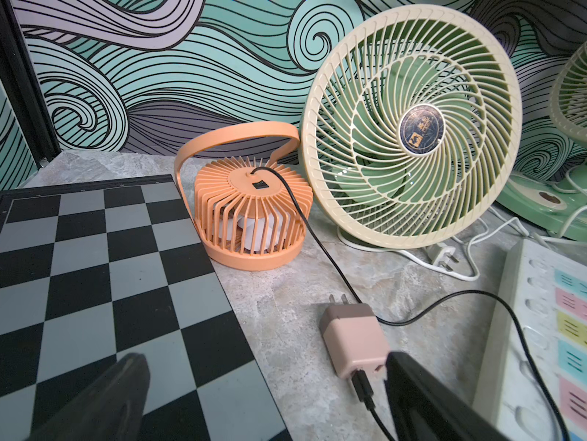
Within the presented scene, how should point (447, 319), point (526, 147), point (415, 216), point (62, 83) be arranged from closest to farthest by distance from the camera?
point (447, 319), point (415, 216), point (62, 83), point (526, 147)

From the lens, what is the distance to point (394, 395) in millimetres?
91

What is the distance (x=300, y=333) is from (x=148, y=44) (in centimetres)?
42.7

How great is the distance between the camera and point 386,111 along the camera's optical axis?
265 mm

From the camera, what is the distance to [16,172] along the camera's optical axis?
0.315m

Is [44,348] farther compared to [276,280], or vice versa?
[276,280]

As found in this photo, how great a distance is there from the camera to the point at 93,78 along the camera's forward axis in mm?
350

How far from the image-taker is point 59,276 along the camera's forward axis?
0.152 metres

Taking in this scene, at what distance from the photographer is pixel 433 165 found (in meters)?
0.279

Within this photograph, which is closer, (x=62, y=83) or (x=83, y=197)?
(x=83, y=197)

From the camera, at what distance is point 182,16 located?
345 millimetres

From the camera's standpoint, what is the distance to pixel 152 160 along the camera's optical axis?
37.4cm

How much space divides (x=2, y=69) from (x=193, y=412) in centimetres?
47.1

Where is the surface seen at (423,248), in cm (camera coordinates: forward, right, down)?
(33.3, 16.2, 3.4)

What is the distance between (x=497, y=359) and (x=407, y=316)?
0.209ft

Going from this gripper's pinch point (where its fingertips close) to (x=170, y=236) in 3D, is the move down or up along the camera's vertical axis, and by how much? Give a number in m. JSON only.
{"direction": "up", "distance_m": 0.038}

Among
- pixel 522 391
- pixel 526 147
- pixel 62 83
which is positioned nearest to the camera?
pixel 522 391

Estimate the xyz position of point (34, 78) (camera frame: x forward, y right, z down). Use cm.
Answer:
(32.4, -38.2, -19.7)

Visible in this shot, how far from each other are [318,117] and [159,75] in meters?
0.288

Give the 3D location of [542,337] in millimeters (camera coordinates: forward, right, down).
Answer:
(224, 201, 90)

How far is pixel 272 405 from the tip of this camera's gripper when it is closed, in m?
0.052

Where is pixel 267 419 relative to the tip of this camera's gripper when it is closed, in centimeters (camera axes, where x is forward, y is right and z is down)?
(2.9, -0.3, 4.3)

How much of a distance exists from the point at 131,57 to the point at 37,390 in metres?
0.414

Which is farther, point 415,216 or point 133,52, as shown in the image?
point 133,52

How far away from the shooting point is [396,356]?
0.092m

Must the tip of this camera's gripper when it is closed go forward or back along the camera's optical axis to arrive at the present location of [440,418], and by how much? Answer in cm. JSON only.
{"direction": "back", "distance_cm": 2.5}

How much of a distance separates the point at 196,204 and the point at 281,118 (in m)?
0.286
